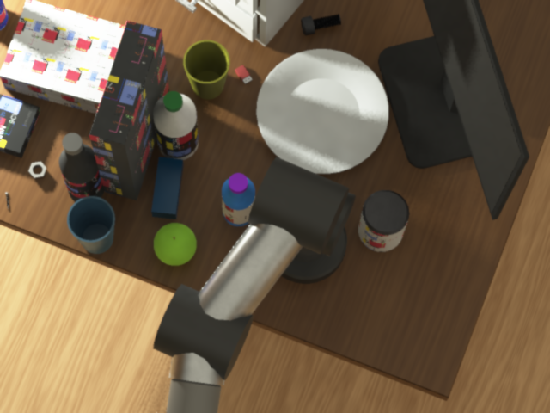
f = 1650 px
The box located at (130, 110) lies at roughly 2.45 meters from the camera.
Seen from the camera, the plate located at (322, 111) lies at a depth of 2.76 meters.
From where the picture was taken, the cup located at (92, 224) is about 2.69 meters away.
